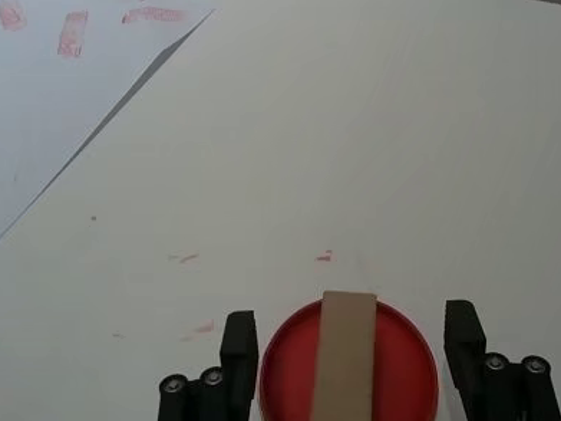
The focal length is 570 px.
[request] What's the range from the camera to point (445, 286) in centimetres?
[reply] 23.6 centimetres
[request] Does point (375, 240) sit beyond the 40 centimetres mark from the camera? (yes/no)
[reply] no
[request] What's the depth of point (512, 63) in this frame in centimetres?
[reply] 31.0 centimetres
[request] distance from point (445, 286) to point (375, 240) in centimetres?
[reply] 3.6 centimetres
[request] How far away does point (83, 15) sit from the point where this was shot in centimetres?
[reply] 34.2 centimetres
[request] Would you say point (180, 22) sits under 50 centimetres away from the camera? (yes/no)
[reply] yes
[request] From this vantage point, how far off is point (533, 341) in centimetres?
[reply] 22.0 centimetres
